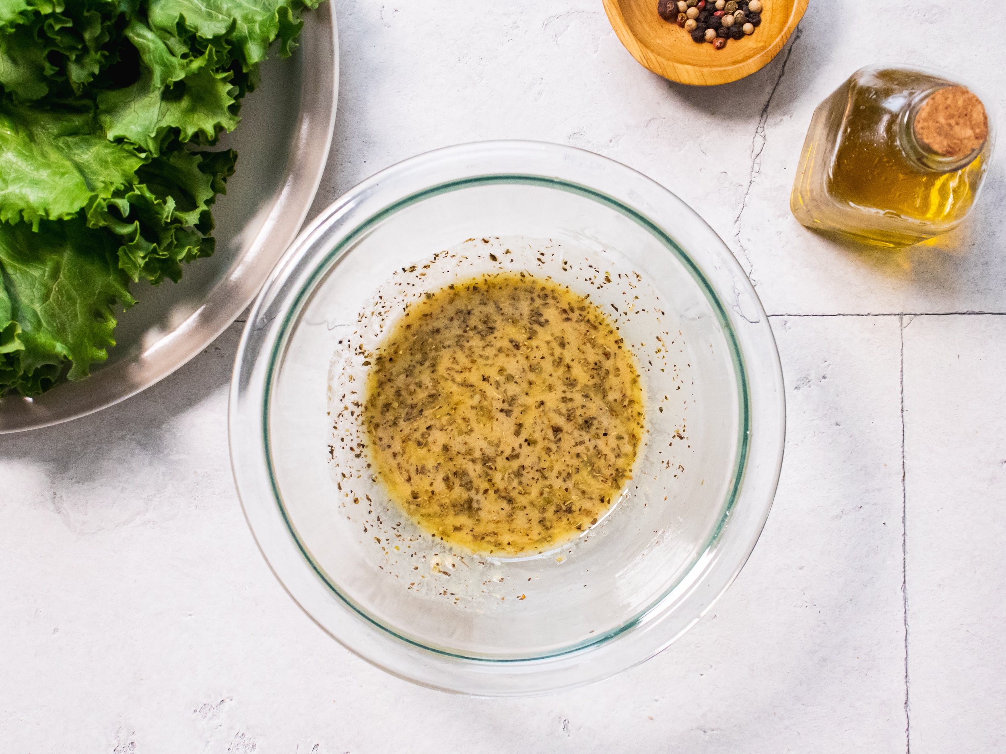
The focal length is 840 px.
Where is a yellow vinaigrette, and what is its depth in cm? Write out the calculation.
Location: (503, 414)
Opposite edges: (429, 294), (578, 533)
Apparent size = √((578 - 429)² + (533 - 294)²) = 282 px
Physical size ≈ 12.2 cm
Depth = focal length · physical size / apparent size = 840 · 12.2 / 282 = 36.3 cm
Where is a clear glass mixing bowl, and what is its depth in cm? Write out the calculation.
Location: (672, 467)
Opposite edges: (322, 624), (692, 214)
Apparent size = √((692 - 322)² + (624 - 214)²) = 552 px
Physical size ≈ 22.3 cm
Depth = focal length · physical size / apparent size = 840 · 22.3 / 552 = 33.9 cm
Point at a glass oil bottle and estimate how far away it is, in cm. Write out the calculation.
Location: (892, 157)
Opposite edges: (794, 211), (983, 109)
Apparent size = √((983 - 794)² + (211 - 109)²) = 215 px
Physical size ≈ 8.5 cm
Depth = focal length · physical size / apparent size = 840 · 8.5 / 215 = 33.2 cm
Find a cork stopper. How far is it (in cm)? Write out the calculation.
Location: (952, 123)
Opposite edges: (914, 130), (987, 116)
Apparent size = √((987 - 914)² + (130 - 116)²) = 74 px
Physical size ≈ 2.7 cm
Depth = focal length · physical size / apparent size = 840 · 2.7 / 74 = 30.6 cm
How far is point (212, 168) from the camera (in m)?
0.334
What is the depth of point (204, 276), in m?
0.355
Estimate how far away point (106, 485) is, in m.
0.378
